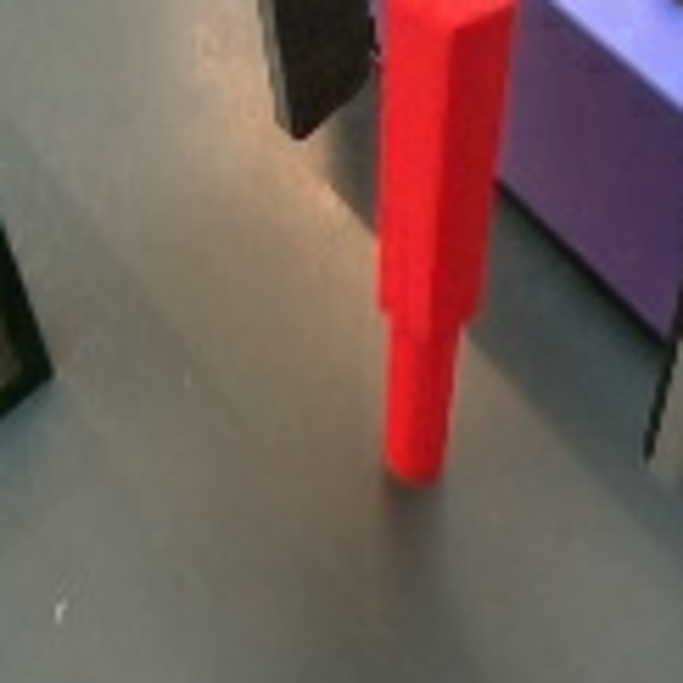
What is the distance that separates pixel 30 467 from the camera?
20.9 centimetres

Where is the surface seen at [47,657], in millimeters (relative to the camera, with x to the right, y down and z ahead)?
(-61, 50, 186)

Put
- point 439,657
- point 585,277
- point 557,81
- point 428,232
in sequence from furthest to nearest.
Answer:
point 585,277
point 557,81
point 439,657
point 428,232

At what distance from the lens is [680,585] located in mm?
190

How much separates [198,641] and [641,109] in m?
0.132

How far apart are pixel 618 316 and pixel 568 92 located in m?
0.047

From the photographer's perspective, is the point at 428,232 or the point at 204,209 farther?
the point at 204,209

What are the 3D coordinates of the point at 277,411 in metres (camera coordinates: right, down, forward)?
(-0.015, 0.013, 0.215)

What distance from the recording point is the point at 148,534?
0.655 ft

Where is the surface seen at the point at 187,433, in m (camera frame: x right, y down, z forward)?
(-0.036, 0.017, 0.212)

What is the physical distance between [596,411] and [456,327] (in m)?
0.062

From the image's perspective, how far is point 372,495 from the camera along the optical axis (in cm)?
20.3

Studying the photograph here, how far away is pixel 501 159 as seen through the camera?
241 millimetres

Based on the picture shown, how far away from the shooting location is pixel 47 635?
0.620 ft

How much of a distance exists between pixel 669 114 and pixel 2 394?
0.522 ft

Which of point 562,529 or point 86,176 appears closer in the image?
point 562,529

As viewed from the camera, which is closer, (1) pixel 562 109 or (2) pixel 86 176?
(1) pixel 562 109

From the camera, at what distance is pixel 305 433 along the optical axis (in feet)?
0.695

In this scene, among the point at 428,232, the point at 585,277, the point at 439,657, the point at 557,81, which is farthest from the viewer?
the point at 585,277

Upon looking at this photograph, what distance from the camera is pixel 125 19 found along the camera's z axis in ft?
0.937

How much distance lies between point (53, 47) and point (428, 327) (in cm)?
16.7

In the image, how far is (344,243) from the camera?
24.1 centimetres

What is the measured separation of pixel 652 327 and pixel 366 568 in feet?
0.302
